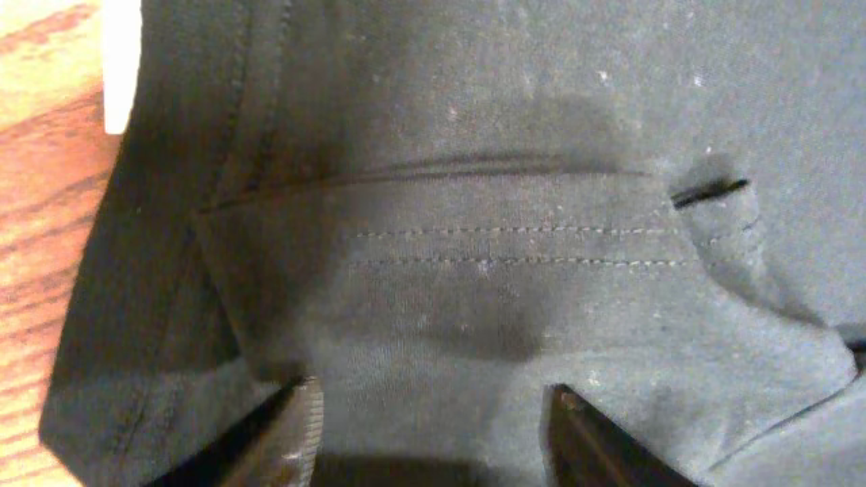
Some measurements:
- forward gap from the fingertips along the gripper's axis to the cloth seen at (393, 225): 1.9 centimeters.
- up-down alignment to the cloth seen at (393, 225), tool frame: 3.3 centimeters up.
